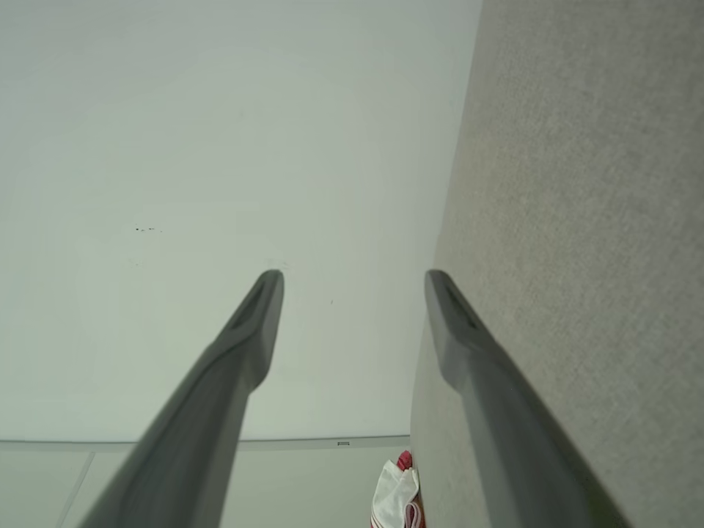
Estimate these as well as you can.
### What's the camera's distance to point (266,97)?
About 53.8 cm.

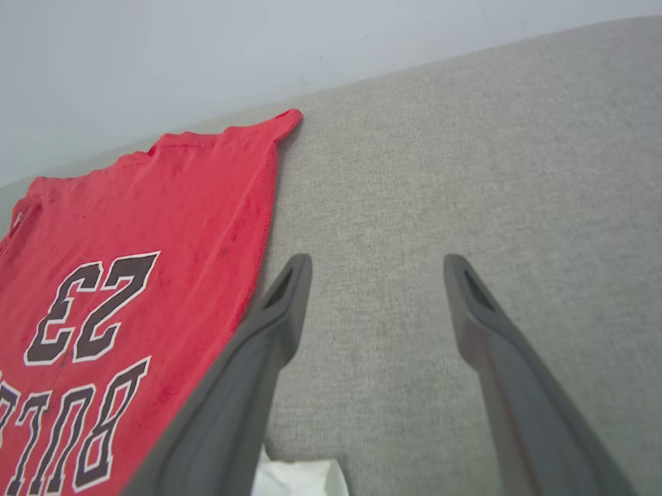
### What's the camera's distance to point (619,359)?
About 13.6 cm.

